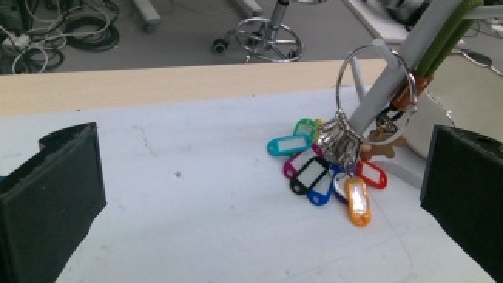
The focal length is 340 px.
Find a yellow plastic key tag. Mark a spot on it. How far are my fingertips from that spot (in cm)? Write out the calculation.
Where the fingertips would meet: at (257, 141), depth ≈ 11.4 cm
Yellow plastic key tag: at (354, 184), depth ≈ 33.5 cm
Forward = object depth - fingertip depth = 33.5 - 11.4 = 22.1 cm
Right of the fingertips ≈ 11.6 cm
Down from the fingertips ≈ 5.8 cm
Distance = √(forward² + right² + down²) = √(22.1² + 11.6² + 5.8²) = 25.6 cm
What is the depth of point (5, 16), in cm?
129.3
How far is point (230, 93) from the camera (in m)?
0.436
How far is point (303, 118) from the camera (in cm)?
36.9
